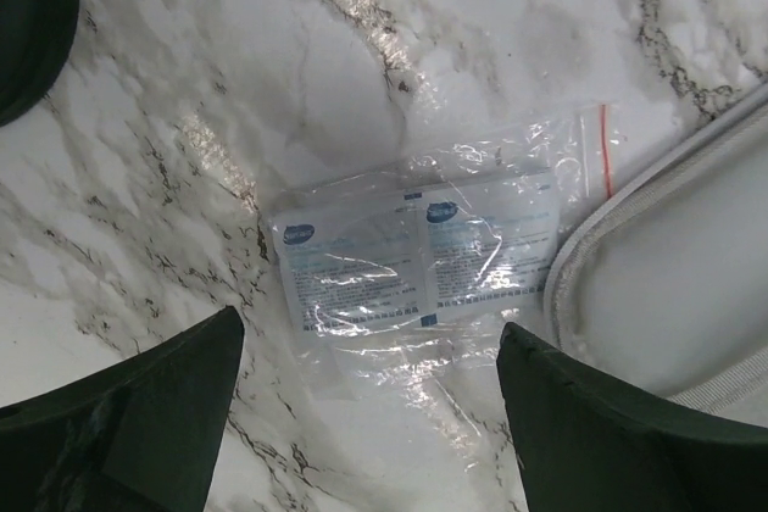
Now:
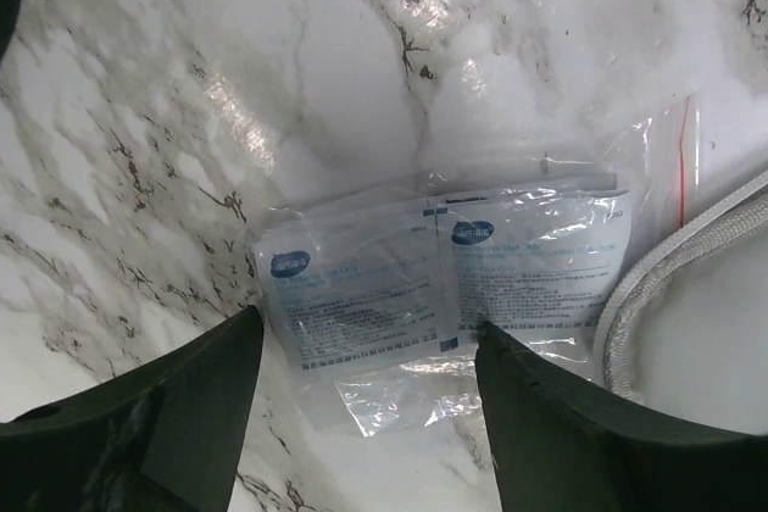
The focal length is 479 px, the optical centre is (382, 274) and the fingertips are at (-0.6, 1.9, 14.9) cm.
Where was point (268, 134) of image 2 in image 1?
[277, 137]
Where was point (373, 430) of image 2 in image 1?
[366, 394]
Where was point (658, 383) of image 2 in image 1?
[596, 328]
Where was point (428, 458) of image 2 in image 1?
[415, 416]
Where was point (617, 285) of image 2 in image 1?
[558, 251]
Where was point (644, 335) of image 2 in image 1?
[582, 292]
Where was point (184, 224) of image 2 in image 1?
[205, 215]
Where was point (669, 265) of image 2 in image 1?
[596, 232]
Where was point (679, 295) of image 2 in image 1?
[606, 257]
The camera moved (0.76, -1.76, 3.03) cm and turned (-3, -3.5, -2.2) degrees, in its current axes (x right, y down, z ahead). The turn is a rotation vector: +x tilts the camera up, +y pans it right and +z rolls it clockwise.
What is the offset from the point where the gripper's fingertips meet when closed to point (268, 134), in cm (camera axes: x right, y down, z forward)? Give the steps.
In image 1: (277, 137)
Lens distortion: small
Corrected for the turn = (277, 137) rotated by (3, 3.5, 2.2) degrees = (312, 108)
Parallax in x = 312 - 268 = 44 px
Pixels from centre = 312 - 382 = -70 px
Depth = (focal length * move right - pixels from centre * move ahead) / parallax = (479 * 0.76 - (-70) * 3.03) / 44 = (364.04 - (-212.1)) / 44 = 576.14 / 44 = 13.1 cm
Right of the camera = (x - centre x) * depth / focal length = (268 - 382) * 13.1 / 479 = -3.1 cm
Down from the camera = (y - centre y) * depth / focal length = (134 - 274) * 13.1 / 479 = -3.8 cm
Offset = (right, down, depth) - fingertips = (-3.1, -3.8, 13.1) - (-0.6, 1.9, 14.9) = (-2.5, -5.7, -1.8) cm
Would closing now pinch that exact spot? no
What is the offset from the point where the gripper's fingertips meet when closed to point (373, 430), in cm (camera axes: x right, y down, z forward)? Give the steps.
In image 1: (366, 394)
Lens distortion: small
Corrected for the turn = (366, 394) rotated by (3, 3.5, 2.2) degrees = (391, 367)
Parallax in y = 367 - 430 = -63 px
Pixels from centre = 367 - 274 = 93 px
Depth = (focal length * move down - pixels from centre * move ahead) / parallax = (479 * (-1.76) - 93 * 3.03) / (-63) = (-843.04 - 281.79) / (-63) = -1124.83 / (-63) = 17.9 cm
Right of the camera = (x - centre x) * depth / focal length = (373 - 382) * 17.9 / 479 = -0.3 cm
Down from the camera = (y - centre y) * depth / focal length = (430 - 274) * 17.9 / 479 = 5.8 cm
Offset = (right, down, depth) - fingertips = (-0.3, 5.8, 17.9) - (-0.6, 1.9, 14.9) = (0.3, 3.9, 3.0) cm
Would closing now pinch that exact spot? no
